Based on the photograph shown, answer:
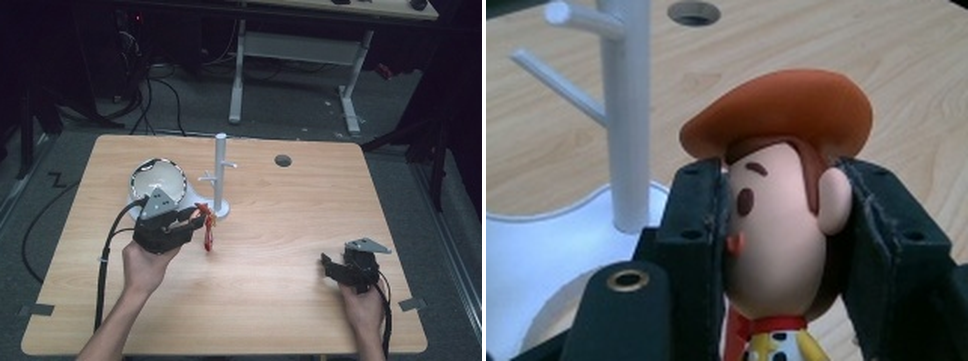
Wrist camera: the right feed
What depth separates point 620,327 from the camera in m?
0.061

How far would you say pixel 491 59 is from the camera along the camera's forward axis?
15.42 inches

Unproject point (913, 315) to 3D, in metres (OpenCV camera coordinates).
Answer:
(0.028, 0.021, 0.077)

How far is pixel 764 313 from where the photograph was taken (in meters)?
0.093

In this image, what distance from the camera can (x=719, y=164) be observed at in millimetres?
108

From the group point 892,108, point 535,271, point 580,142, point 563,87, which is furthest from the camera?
point 892,108

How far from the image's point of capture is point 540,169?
1.048 feet

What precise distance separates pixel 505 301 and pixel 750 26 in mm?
321

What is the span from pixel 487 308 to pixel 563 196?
0.085 m

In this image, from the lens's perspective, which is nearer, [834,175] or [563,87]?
[834,175]

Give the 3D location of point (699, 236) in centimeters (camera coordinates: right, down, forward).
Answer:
(-0.4, 0.9, 7.9)

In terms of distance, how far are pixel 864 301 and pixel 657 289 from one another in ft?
0.124

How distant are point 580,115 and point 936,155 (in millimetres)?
256

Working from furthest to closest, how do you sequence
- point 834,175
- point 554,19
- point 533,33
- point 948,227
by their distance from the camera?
point 533,33 > point 948,227 > point 554,19 > point 834,175

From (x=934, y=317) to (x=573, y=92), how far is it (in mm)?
187

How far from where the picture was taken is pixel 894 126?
0.378 meters

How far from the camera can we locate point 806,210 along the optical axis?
0.310 feet

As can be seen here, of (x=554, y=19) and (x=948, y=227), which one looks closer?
(x=554, y=19)

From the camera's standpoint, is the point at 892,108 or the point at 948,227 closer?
the point at 948,227

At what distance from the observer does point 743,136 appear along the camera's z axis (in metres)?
0.112

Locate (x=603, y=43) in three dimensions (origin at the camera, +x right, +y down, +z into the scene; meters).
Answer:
(-0.047, -0.052, 0.192)

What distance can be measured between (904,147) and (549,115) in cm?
25.3

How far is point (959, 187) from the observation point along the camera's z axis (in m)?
0.340
